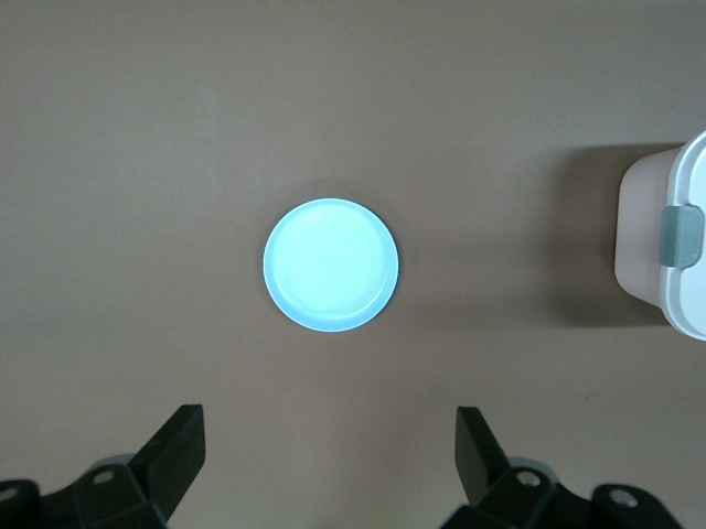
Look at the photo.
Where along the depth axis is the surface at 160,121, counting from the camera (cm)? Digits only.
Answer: 57.6
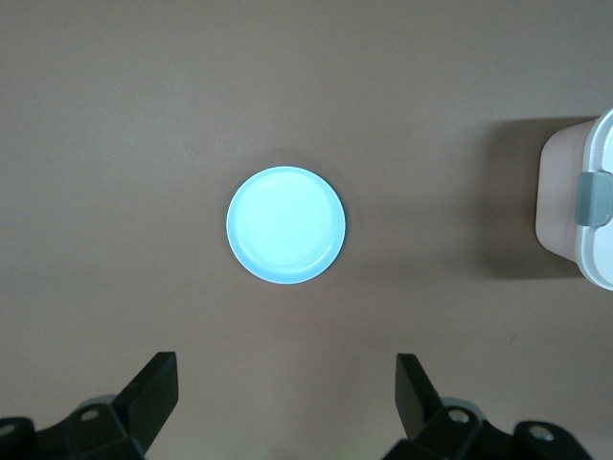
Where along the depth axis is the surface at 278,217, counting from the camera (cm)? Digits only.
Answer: 59.4
